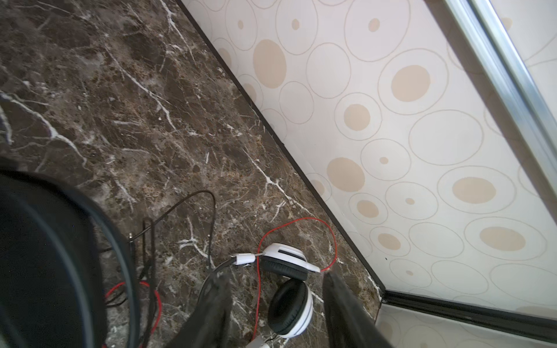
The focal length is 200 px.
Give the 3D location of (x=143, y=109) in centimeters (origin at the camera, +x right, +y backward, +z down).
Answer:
(-27.3, -39.5, -11.8)

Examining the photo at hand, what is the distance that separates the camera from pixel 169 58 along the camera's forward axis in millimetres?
455

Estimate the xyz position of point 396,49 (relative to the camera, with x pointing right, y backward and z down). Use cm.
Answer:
(20.0, -32.9, -19.3)

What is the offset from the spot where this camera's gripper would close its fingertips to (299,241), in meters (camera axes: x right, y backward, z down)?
(0.057, -0.412, 0.119)

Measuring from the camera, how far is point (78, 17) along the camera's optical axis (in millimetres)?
380

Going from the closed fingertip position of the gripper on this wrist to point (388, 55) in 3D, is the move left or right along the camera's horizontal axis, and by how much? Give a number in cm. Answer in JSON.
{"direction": "right", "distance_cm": 19.3}

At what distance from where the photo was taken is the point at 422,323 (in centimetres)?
55.0

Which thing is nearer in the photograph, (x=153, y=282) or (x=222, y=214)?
(x=153, y=282)

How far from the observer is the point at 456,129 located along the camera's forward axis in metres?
0.336

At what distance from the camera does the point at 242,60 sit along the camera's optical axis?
53.3 centimetres

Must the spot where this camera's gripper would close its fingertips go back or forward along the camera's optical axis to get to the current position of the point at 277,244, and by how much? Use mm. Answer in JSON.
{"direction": "forward", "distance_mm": 306}

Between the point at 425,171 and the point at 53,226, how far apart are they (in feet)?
1.680

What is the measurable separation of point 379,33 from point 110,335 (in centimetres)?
61.2

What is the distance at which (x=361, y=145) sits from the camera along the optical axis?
0.459 m

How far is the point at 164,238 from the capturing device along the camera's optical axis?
35.3cm

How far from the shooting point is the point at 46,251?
0.088 m

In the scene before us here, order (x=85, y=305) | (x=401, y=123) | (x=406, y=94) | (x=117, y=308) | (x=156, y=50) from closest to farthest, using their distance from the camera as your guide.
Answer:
(x=85, y=305), (x=117, y=308), (x=406, y=94), (x=401, y=123), (x=156, y=50)

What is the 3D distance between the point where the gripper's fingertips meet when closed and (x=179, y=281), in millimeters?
335

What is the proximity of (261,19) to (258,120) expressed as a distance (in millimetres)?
216

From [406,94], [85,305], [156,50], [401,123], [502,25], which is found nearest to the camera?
[85,305]

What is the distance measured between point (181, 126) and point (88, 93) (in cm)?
15.7

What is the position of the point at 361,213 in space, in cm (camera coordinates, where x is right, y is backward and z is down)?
(24.2, -56.3, 11.4)

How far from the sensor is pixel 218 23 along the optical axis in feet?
1.688

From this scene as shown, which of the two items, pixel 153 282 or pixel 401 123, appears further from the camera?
pixel 401 123

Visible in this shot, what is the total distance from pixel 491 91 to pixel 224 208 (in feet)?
1.607

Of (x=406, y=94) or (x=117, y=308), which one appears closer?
(x=117, y=308)

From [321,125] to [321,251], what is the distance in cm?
31.6
